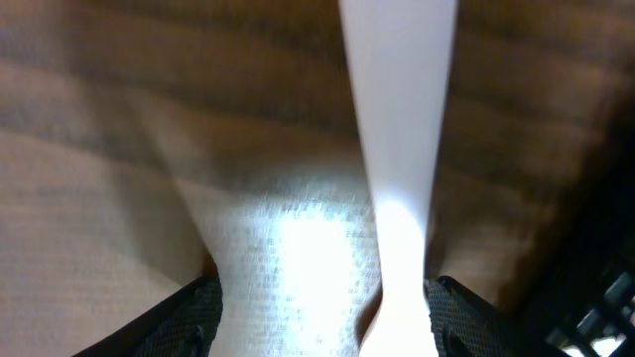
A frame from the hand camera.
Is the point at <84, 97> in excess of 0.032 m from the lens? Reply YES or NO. YES
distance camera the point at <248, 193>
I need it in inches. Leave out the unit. 3
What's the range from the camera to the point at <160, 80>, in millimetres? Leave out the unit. 67
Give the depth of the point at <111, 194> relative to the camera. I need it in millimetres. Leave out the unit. 79
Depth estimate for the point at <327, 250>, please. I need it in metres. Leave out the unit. 0.09
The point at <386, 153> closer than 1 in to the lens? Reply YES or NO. NO
